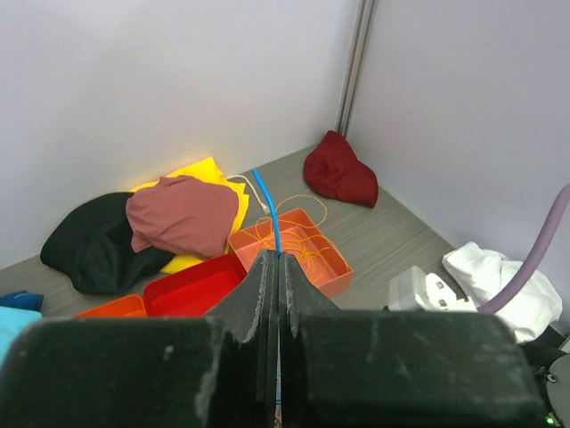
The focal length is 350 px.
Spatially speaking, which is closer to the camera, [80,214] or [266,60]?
[80,214]

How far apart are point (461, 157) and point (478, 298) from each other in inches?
11.79

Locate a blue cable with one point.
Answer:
(268, 200)

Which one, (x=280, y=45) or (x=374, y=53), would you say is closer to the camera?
(x=280, y=45)

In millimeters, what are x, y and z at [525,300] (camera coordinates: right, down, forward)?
(460, 161, 662)

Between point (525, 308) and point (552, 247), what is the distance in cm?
13.5

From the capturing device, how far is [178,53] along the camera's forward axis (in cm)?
63.6

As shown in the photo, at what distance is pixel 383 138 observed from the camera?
927mm

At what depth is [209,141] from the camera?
0.806m

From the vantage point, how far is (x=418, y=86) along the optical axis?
78.1 centimetres

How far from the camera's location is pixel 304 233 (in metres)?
0.803

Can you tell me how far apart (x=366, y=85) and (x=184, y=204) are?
0.558 m

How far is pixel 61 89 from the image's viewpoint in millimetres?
562

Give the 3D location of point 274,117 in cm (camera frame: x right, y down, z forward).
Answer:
(-2.8, -24.7, 87.7)

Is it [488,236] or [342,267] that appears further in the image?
[488,236]

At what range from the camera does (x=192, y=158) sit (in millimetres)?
809

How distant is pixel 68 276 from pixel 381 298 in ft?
2.079

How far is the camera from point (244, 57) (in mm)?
718
